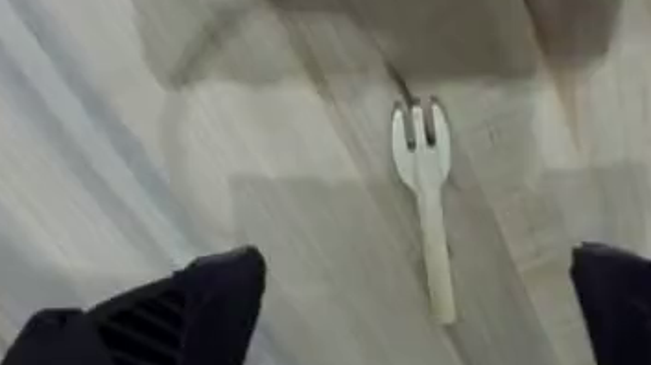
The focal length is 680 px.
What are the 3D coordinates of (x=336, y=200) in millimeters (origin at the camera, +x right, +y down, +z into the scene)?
(5, 8, 305)

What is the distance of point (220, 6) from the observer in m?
0.274

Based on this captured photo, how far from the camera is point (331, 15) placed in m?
0.273

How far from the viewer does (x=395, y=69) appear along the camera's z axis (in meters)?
0.280

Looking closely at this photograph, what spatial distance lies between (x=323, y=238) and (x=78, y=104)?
116 mm

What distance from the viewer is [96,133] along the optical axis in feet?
0.973

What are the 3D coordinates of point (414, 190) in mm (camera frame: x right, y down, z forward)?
(39, 4, 297)

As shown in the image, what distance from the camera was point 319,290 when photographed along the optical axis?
1.064 ft

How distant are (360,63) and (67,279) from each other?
0.553 ft

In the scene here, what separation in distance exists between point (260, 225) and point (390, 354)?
0.316ft

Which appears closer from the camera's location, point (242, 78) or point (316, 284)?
point (242, 78)

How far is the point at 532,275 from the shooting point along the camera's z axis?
318 mm

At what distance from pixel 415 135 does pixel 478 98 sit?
0.101 ft

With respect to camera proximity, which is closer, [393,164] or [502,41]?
[502,41]

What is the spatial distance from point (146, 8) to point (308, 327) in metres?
0.162

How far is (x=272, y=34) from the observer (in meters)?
0.277

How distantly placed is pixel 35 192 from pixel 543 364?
255mm

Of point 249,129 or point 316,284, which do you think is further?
point 316,284

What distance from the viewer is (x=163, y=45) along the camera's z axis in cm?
28.1

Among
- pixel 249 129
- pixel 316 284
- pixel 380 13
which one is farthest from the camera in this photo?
pixel 316 284

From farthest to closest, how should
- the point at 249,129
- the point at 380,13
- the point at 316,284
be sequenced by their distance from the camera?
the point at 316,284, the point at 249,129, the point at 380,13

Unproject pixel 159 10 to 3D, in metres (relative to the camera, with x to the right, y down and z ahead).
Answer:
(-0.063, -0.066, 0.275)

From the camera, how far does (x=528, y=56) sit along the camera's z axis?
0.275m
